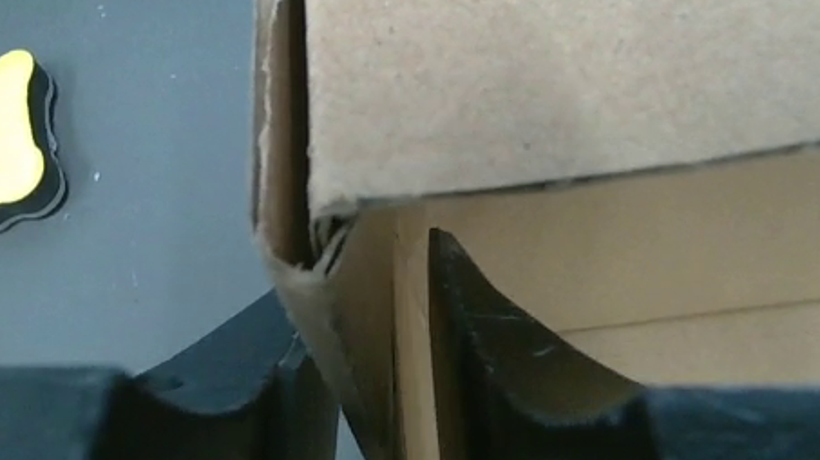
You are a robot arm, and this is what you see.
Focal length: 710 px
### Would swinging the camera right bring the yellow sponge closer to the middle of the image? Answer in JSON.
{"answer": "no"}

### Which way should the camera pan to push the yellow sponge further from the centre of the view, left or right? Answer in JSON.
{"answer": "right"}

